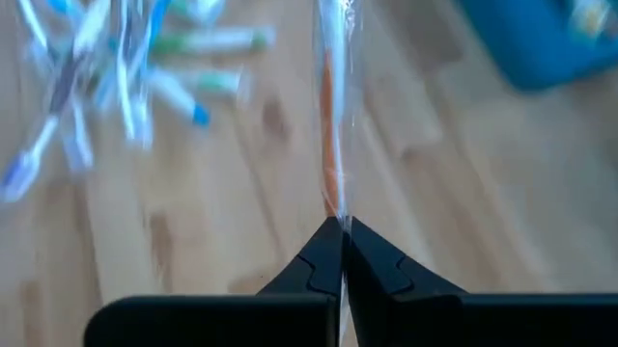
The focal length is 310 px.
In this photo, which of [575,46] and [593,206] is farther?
[593,206]

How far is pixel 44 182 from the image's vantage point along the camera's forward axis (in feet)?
0.784

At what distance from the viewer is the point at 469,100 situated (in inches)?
8.75

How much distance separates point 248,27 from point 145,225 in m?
0.175

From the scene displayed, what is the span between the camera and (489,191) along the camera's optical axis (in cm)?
20.4

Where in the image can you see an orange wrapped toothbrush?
(331, 145)

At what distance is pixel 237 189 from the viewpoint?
222 millimetres

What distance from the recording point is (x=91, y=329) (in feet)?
0.115

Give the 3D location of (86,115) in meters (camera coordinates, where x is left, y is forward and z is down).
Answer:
(0.178, 0.241, -0.045)

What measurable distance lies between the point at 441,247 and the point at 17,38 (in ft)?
1.298

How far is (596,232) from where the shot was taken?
0.627 feet

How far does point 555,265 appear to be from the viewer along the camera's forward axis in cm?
18.8

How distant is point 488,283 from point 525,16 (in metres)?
0.158

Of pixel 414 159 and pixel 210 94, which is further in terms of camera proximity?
pixel 210 94

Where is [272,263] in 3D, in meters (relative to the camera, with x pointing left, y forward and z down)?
(0.028, 0.206, 0.060)

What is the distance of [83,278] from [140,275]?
0.042 metres

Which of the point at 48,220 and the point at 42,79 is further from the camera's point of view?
the point at 42,79

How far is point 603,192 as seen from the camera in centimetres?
19.7
